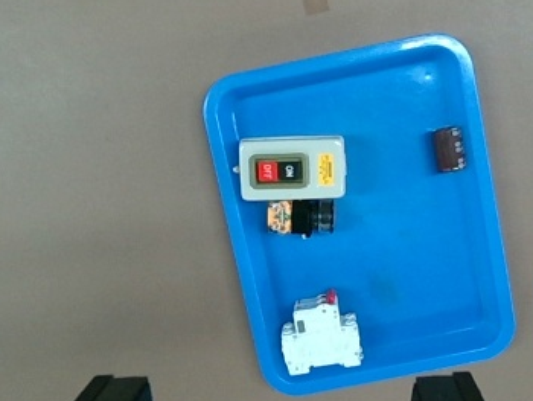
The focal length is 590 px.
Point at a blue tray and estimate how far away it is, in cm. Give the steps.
Pixel: (411, 259)
Opposite edges: (331, 55), (395, 375)
Size in pixels = √((395 − 331)² + (375 − 55)²) = 326 px
True size ≈ 32.7 cm
Depth = focal length × true size ÷ size in pixels = 590 × 32.7 ÷ 326 = 59.2 cm
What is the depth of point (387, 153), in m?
0.603
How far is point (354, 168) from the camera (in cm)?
60.6
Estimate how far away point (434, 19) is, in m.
0.587
